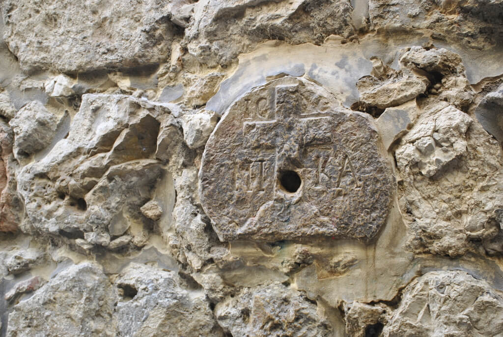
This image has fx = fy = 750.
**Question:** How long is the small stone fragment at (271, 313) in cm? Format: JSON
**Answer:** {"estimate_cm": 23}

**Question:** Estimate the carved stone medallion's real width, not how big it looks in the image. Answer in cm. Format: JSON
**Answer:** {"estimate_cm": 39}

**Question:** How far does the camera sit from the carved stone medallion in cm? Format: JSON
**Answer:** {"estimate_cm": 153}

